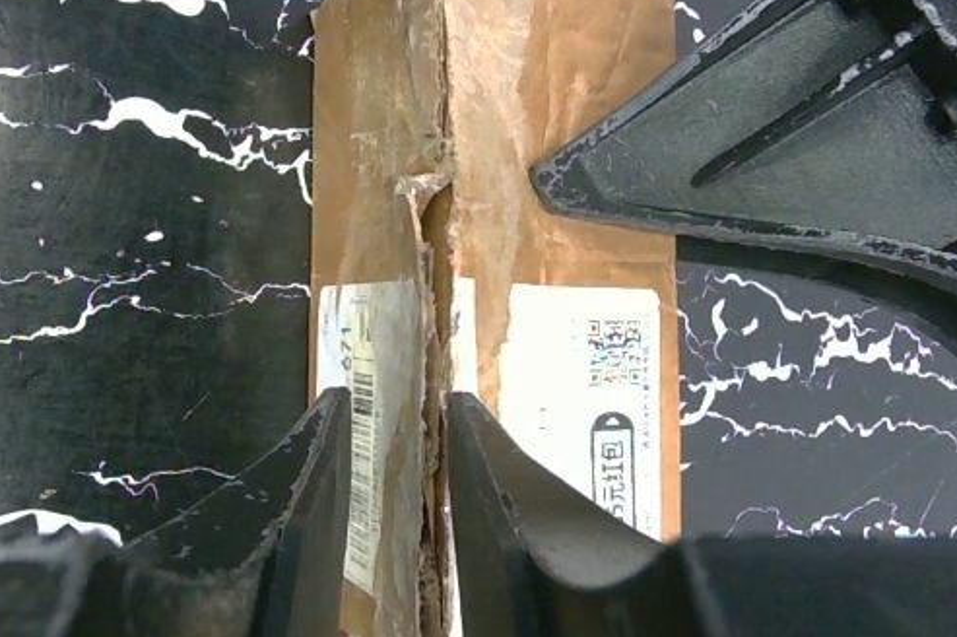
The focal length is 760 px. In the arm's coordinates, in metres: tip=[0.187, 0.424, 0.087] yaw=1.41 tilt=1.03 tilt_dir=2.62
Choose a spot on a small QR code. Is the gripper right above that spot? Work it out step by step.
Small QR code: pixel (616, 340)
Where the gripper would land: (265, 389)
Gap right in the image ≈ 0.063 m
Gap up in the image ≈ 0.012 m
Image right, in the arm's axes = (cos(yaw), sin(yaw)) = (cos(1.41), sin(1.41)) = (0.160, 0.987)
Image up, in the arm's axes = (-sin(yaw), cos(yaw)) = (-0.987, 0.160)
Move = gap right · image right + gap up · image up = 0.063 · (0.160, 0.987) + 0.012 · (-0.987, 0.160) = (-0.002, 0.064) m
Goal = tip + move = (0.187, 0.424) + (-0.002, 0.064) = (0.185, 0.488) m
Length of the move = √((-0.002)² + 0.064²) = 0.064 m
Lined up (within 0.02 m)? 0.064 ≥ 0.02, so no
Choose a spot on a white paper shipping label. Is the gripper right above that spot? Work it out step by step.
White paper shipping label: pixel (369, 344)
Where the gripper would land: (265, 389)
Gap right in the image ≈ 0.010 m
Gap up in the image ≈ 0.012 m
Image right, in the arm's axes = (cos(yaw), sin(yaw)) = (cos(1.41), sin(1.41)) = (0.160, 0.987)
Image up, in the arm's axes = (-sin(yaw), cos(yaw)) = (-0.987, 0.160)
Move = gap right · image right + gap up · image up = 0.010 · (0.160, 0.987) + 0.012 · (-0.987, 0.160) = (-0.010, 0.012) m
Goal = tip + move = (0.187, 0.424) + (-0.010, 0.012) = (0.177, 0.436) m
Length of the move = √((-0.010)² + 0.012²) = 0.016 m
Lined up (within 0.02 m)? 0.016 < 0.02, so yes
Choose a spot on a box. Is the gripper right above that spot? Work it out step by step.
Box: pixel (490, 33)
Where the gripper would land: (265, 389)
Gap right in the image ≈ 0.023 m
Gap up in the image ≈ 0.079 m
Image right, in the arm's axes = (cos(yaw), sin(yaw)) = (cos(1.41), sin(1.41)) = (0.160, 0.987)
Image up, in the arm's axes = (-sin(yaw), cos(yaw)) = (-0.987, 0.160)
Move = gap right · image right + gap up · image up = 0.023 · (0.160, 0.987) + 0.079 · (-0.987, 0.160) = (-0.074, 0.035) m
Goal = tip + move = (0.187, 0.424) + (-0.074, 0.035) = (0.113, 0.459) m
Length of the move = √((-0.074)² + 0.035²) = 0.082 m
Lined up (within 0.02 m)? 0.082 ≥ 0.02, so no
